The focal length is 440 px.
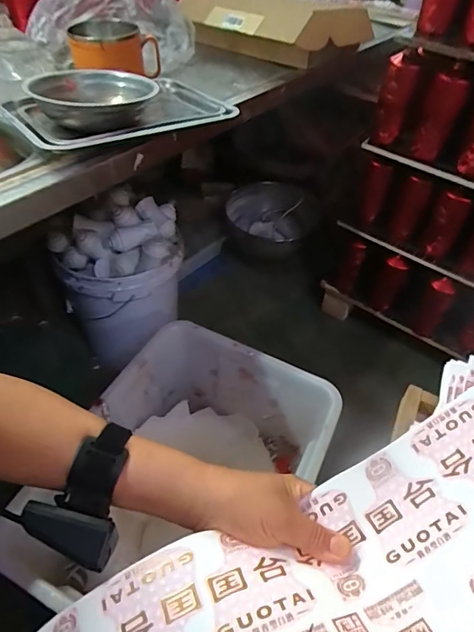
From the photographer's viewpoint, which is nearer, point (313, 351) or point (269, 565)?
point (269, 565)

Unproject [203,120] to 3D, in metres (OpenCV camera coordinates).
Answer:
(-0.055, -0.317, 0.715)

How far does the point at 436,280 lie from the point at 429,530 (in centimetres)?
96.5

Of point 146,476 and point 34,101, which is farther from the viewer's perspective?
point 34,101

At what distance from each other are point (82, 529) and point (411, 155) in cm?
108.1

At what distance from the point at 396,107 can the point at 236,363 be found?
704 millimetres

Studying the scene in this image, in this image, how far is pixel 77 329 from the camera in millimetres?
1325

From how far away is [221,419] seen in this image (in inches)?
44.87

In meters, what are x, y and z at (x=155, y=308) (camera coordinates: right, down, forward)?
(-0.199, -0.018, 1.073)

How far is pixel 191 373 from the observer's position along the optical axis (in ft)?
3.51

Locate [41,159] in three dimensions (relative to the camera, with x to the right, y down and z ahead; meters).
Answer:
(-0.287, -0.231, 0.648)

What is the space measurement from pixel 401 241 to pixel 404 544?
978 millimetres

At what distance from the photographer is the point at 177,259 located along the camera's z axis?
105.6 centimetres

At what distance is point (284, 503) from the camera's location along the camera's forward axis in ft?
1.10

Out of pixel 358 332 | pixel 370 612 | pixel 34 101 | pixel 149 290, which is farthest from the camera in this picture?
pixel 358 332

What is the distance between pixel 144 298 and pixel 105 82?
17.82 inches

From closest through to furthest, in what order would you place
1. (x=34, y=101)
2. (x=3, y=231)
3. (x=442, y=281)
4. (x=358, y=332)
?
(x=3, y=231) → (x=34, y=101) → (x=442, y=281) → (x=358, y=332)

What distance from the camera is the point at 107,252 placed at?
38.23 inches

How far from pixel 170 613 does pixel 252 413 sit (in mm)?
815

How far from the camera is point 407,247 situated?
1187mm

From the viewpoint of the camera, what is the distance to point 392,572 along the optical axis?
0.32 m

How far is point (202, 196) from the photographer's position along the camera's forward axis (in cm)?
158.9

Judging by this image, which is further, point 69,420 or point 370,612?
point 69,420
